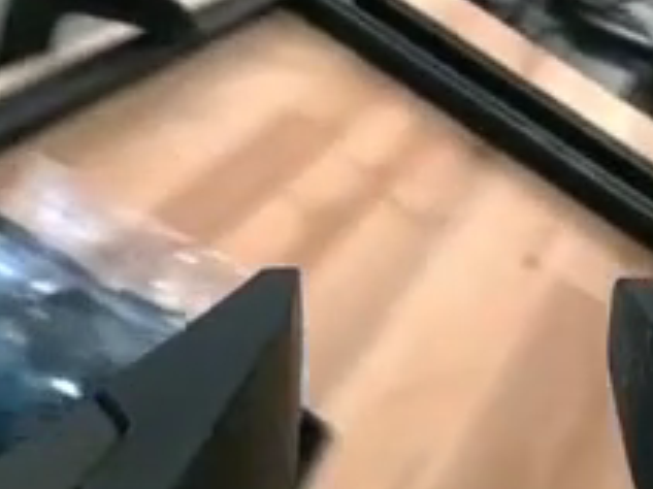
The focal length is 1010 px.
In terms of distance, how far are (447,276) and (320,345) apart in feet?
0.337

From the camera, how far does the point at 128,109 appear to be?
528mm

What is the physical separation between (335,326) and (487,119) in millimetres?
245

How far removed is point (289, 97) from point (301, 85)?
18 millimetres

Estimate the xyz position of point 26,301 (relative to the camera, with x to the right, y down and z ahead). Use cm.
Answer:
(-9.3, 1.7, 31.9)

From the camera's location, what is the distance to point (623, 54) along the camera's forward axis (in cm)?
297.6

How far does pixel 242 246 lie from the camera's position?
1.600 ft

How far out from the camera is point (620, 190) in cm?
64.8

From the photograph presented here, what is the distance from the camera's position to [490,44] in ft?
2.453

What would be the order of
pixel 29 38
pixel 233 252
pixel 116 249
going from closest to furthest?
pixel 116 249
pixel 233 252
pixel 29 38

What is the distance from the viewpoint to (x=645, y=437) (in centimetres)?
9.4

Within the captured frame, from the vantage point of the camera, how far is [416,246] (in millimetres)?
542

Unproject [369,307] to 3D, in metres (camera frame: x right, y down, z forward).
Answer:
(0.021, 0.030, 0.489)

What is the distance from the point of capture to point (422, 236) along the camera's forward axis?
54.8 cm

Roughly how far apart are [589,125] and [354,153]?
205 millimetres

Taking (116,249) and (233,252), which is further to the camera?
(233,252)

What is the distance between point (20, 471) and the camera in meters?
0.066

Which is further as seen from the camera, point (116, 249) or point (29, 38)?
point (29, 38)

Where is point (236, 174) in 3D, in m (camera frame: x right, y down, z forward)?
(-0.046, -0.037, 0.524)

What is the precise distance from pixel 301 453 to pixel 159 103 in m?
0.262

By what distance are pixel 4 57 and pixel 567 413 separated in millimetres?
345

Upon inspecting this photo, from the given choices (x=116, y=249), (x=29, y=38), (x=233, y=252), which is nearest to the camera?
(x=116, y=249)
